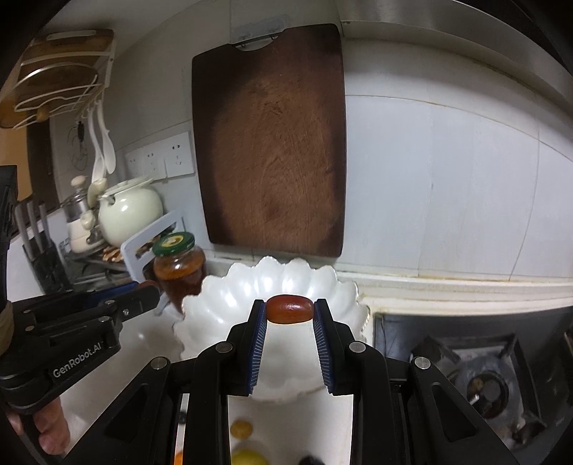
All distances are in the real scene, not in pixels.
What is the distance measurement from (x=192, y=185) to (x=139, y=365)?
0.371 meters

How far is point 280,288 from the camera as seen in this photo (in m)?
0.416

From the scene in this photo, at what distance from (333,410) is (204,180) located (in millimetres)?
428

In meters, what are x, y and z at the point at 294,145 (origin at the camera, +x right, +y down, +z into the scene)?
(0.008, -0.150, 0.308)

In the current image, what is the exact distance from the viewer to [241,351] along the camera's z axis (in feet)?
0.252

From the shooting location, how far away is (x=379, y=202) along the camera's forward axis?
1.113 feet

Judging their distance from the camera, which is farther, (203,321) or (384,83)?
(203,321)

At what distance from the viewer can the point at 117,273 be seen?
35.7cm

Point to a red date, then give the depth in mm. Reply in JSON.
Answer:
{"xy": [289, 308], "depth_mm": 119}

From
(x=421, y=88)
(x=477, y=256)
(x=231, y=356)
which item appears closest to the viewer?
(x=231, y=356)

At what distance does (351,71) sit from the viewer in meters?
0.248

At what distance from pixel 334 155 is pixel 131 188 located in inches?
14.94

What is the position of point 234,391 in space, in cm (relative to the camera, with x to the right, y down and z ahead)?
(-1.9, 5.0, 6.2)

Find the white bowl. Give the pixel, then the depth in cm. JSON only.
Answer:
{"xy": [222, 304], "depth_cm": 37.6}

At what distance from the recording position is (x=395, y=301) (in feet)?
1.253

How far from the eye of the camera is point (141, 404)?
4.5cm

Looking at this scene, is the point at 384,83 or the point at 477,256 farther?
the point at 477,256

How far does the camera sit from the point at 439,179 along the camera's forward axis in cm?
28.6

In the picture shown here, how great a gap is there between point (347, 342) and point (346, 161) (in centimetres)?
28.1
